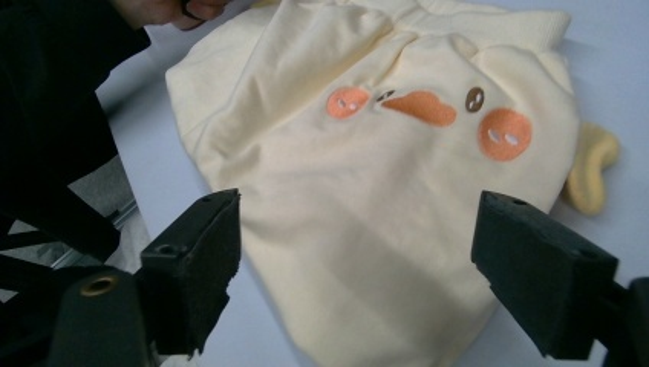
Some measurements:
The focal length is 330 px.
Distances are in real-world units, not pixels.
How far do you reckon the spot at pixel (288, 349) is from the spot at pixel (513, 269)? Tell me briefly.
The distance is about 13.4 cm.
Depth to the spot at pixel (513, 269), please. Tell me briefly.
Approximately 7.9 cm.
Can you tell how far the spot at pixel (257, 246) is from the camera? Tell me briefly.
Around 18.5 cm.
Find the distance between the spot at pixel (392, 83) and the camera. Tell me briefly.
Somewhere near 20.5 cm.
Depth check: which is nearer the camera, the spot at pixel (288, 349) or the spot at pixel (35, 86)? Tell me briefly.
The spot at pixel (288, 349) is nearer the lens.
